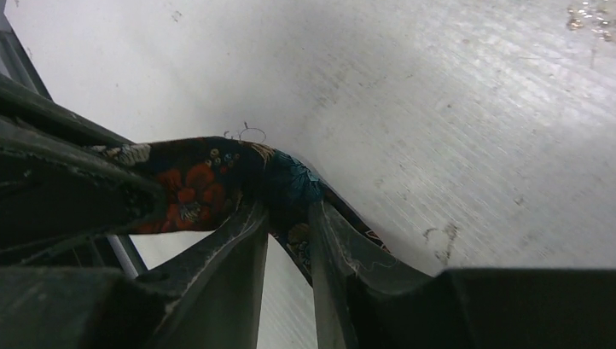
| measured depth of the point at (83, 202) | 9.8cm |
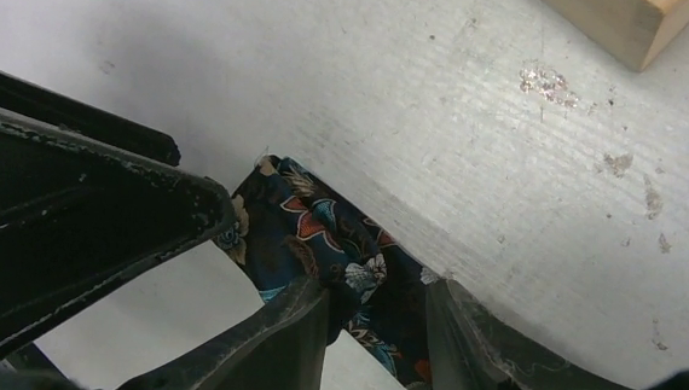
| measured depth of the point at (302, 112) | 21.3cm |
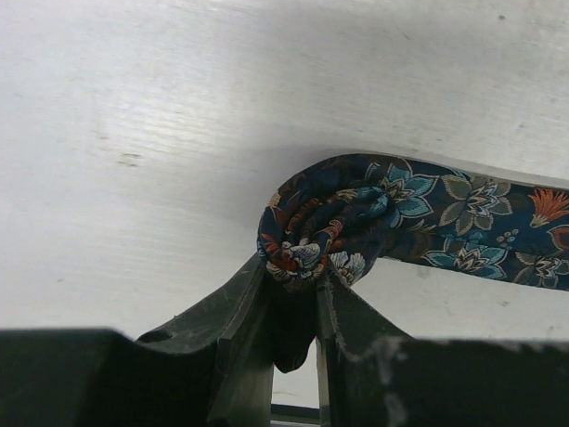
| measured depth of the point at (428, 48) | 15.0cm |
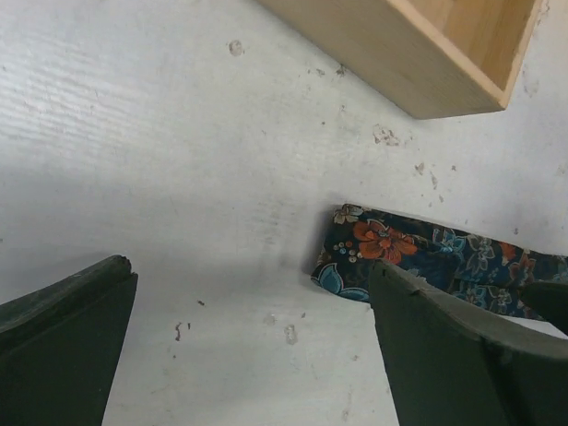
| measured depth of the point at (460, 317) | 9.0cm |
